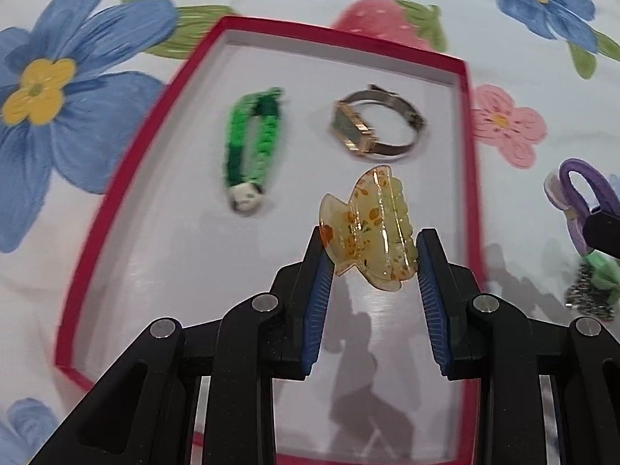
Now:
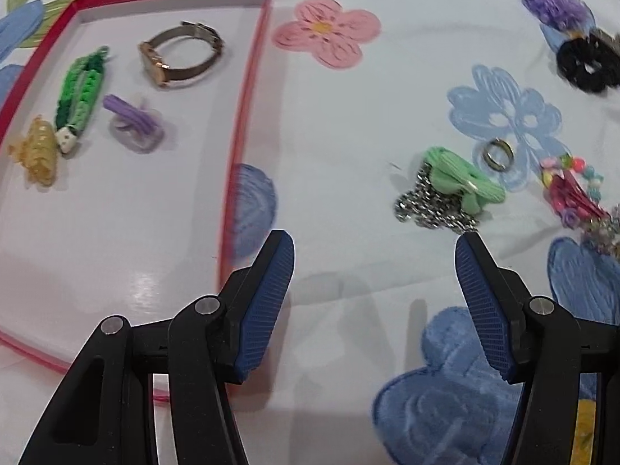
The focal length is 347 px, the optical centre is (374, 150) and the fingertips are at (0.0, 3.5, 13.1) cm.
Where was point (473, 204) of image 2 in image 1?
[615, 298]
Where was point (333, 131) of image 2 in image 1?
[524, 229]
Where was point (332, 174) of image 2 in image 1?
[526, 268]
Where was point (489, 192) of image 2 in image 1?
out of view
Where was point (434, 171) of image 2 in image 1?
[597, 272]
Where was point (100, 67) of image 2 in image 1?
[276, 113]
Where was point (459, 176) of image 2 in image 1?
[616, 278]
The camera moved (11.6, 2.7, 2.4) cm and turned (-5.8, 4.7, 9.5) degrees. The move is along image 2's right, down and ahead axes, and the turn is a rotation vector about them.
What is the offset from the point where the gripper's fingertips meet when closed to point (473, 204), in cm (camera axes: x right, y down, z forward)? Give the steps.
Same point in image 1: (615, 298)
Lens distortion: too large to triangulate
Depth by eye ≈ 18.7 cm
Right of the camera ≈ 5.5 cm
Down from the camera ≈ 3.0 cm
From the fingertips = (right, down, depth) - fingertips = (5.5, 3.0, 18.7) - (0.0, 3.5, 13.1) = (5.5, -0.5, 5.6) cm
Between the fingers? no
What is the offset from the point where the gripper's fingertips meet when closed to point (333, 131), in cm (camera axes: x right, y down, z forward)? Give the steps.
Same point in image 1: (524, 229)
Lens distortion: too large to triangulate
Depth by eye ≈ 20.9 cm
Right of the camera = (x - centre x) × depth / focal length = (333 - 374) × 20.9 / 347 = -2.5 cm
Down from the camera = (y - centre y) × depth / focal length = (131 - 150) × 20.9 / 347 = -1.1 cm
From the fingertips = (right, down, depth) - fingertips = (-2.5, -1.1, 20.9) - (0.0, 3.5, 13.1) = (-2.5, -4.6, 7.8) cm
Between the fingers? no
